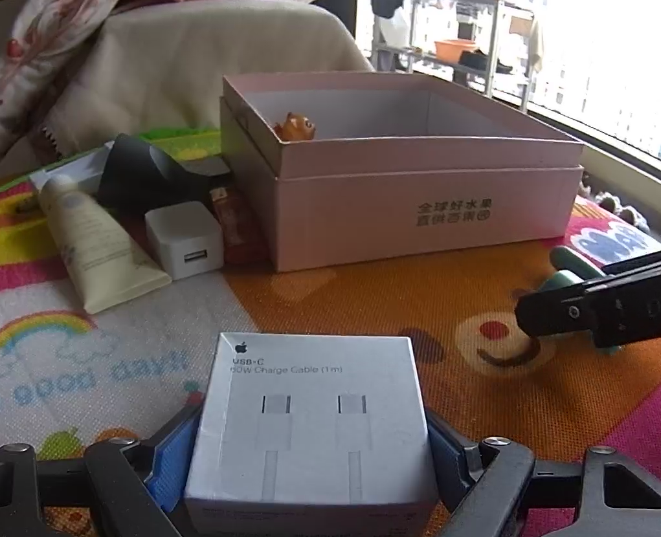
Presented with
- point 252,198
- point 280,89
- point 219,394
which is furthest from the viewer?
point 280,89

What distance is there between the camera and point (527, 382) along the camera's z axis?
0.189 m

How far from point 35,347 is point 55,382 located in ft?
0.088

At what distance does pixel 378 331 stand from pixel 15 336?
6.52 inches

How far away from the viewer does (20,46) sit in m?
0.397

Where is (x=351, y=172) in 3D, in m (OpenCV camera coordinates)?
(0.010, -0.046, 0.228)

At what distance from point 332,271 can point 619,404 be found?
0.510ft

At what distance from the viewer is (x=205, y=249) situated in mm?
238

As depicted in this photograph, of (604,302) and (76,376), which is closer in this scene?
(604,302)

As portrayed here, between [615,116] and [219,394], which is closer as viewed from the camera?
[219,394]

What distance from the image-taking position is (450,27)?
238.1cm

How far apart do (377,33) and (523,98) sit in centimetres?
98.2

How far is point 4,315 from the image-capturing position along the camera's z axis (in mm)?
196

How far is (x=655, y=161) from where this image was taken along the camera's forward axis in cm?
175.4

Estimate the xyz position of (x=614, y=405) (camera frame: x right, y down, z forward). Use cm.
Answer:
(12.3, 5.7, 17.8)

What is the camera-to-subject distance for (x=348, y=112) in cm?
41.0

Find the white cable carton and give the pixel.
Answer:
(312, 426)

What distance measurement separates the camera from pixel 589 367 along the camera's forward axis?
0.199 m
